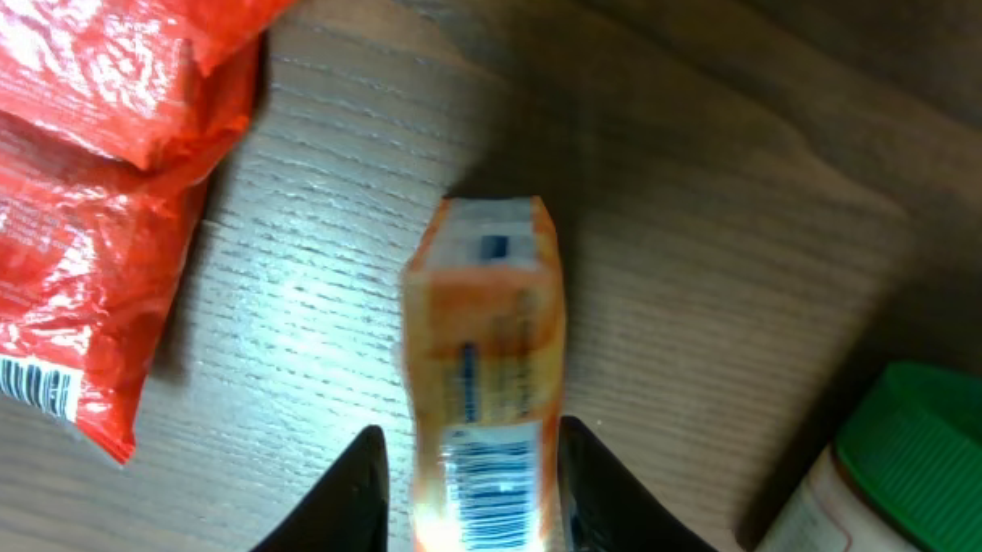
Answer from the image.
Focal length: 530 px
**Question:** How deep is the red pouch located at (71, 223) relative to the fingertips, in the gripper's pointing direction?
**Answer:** 2.6 cm

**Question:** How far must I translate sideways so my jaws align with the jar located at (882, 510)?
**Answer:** Right 9.0 cm

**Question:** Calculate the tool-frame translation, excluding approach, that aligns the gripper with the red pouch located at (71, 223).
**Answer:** Left 7.8 cm / up 3.7 cm

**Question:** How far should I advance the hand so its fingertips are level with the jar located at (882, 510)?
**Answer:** 0.8 cm

